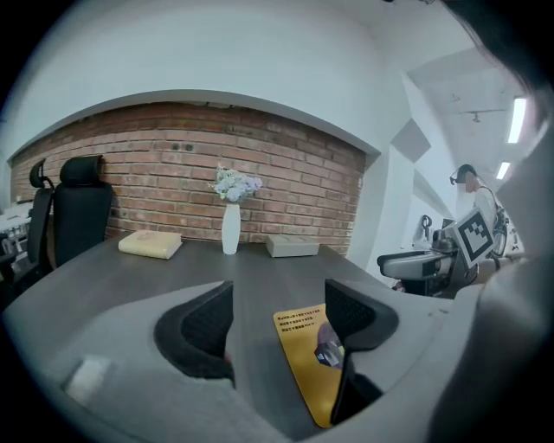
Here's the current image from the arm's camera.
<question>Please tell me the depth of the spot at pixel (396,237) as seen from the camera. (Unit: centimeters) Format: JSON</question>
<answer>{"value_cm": 77.7}</answer>
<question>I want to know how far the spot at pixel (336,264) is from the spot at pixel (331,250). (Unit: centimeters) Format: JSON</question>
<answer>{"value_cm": 18.2}</answer>
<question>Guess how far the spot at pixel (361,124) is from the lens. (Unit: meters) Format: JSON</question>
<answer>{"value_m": 0.572}</answer>
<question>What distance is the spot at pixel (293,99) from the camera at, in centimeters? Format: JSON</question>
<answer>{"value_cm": 45.8}</answer>
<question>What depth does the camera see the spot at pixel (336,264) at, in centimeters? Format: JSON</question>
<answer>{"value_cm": 57.1}</answer>
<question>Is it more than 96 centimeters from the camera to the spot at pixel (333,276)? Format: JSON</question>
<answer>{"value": false}</answer>
